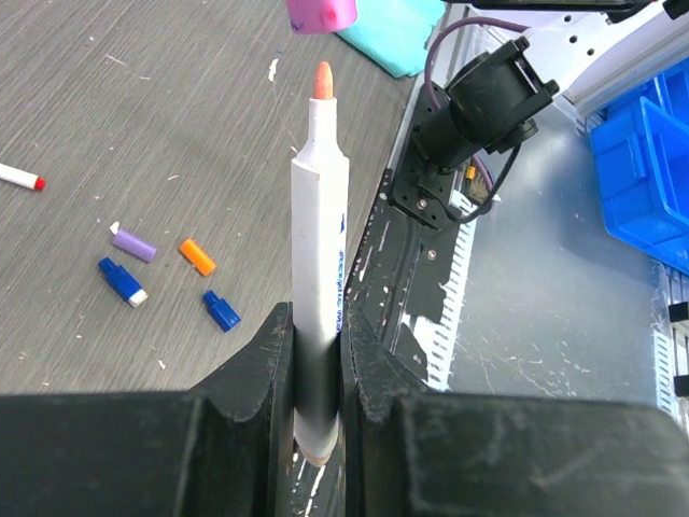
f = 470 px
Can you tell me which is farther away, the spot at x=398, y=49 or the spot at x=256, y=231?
the spot at x=398, y=49
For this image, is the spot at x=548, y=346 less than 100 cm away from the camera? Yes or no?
yes
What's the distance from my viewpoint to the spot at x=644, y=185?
approximately 64 cm
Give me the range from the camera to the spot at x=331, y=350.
approximately 11 cm
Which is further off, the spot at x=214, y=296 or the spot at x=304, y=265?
the spot at x=214, y=296
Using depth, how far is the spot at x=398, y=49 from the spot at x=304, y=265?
approximately 52 cm
